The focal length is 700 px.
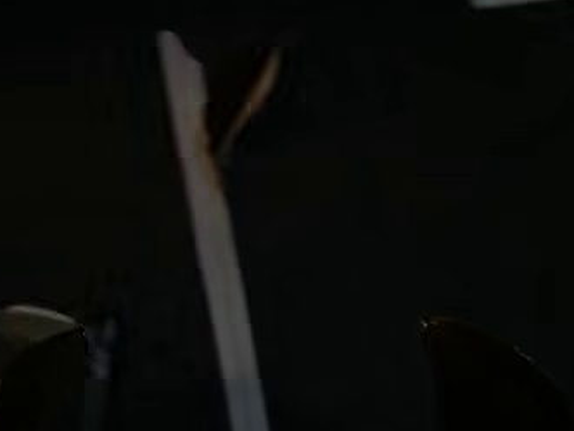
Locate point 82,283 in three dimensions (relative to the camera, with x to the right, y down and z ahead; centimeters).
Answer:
(-18.6, 6.2, 61.3)

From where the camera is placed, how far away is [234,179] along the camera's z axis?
625 millimetres

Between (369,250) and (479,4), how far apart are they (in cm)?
25.5

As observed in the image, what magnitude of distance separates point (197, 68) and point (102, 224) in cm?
16.8

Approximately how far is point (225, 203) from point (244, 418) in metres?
0.191

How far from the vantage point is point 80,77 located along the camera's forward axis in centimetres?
63.5

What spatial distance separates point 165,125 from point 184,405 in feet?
0.836

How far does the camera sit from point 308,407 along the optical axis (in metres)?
0.613

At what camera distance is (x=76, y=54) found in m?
0.636

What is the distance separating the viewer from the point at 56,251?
2.021ft

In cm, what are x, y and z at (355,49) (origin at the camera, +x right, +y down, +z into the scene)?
(6.2, -15.4, 66.5)

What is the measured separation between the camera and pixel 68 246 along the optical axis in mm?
618

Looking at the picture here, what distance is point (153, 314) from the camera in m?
0.622

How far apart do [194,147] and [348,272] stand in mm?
179

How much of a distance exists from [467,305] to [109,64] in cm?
39.7

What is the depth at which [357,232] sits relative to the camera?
25.43 inches

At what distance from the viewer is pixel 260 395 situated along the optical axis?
0.611 metres

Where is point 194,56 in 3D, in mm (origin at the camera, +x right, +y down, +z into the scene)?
(-86, -146, 640)
